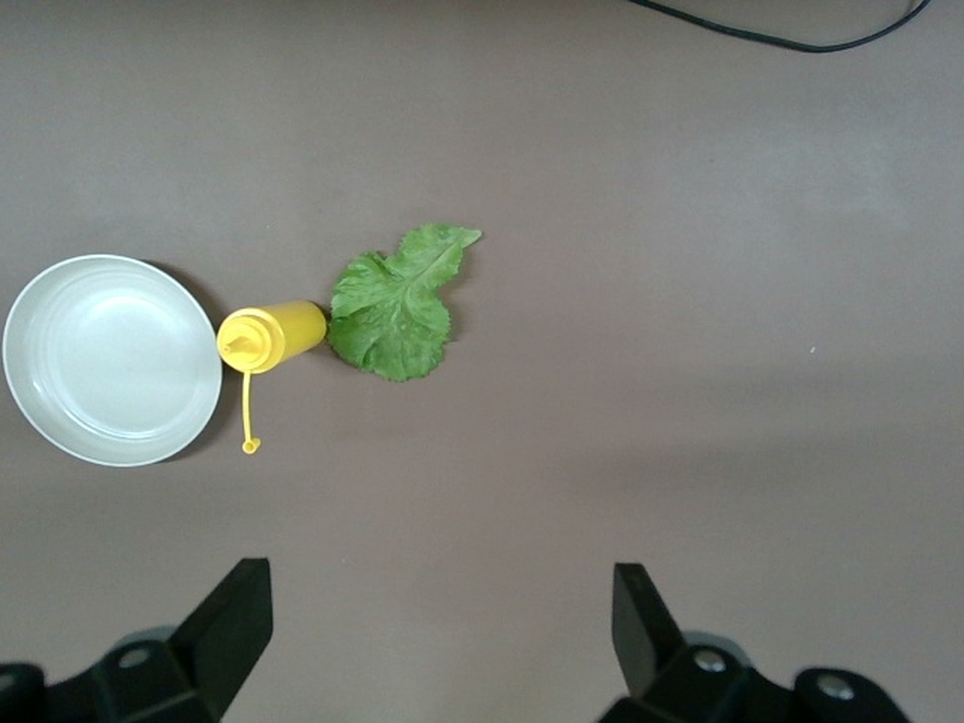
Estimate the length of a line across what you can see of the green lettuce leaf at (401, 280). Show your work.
True size ≈ 14.0 cm
Opposite edges: (373, 371), (418, 227)
Size in pixels = √((418 - 373)² + (371 - 227)²) = 151 px
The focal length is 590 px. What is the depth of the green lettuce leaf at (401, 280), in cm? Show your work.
Depth = focal length × true size / size in pixels = 590 × 14.0 / 151 = 54.7 cm
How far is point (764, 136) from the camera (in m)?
0.531
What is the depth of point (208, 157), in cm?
52.7
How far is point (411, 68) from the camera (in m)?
0.517
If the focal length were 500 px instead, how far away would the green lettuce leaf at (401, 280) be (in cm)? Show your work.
Depth = focal length × true size / size in pixels = 500 × 14.0 / 151 = 46.4 cm
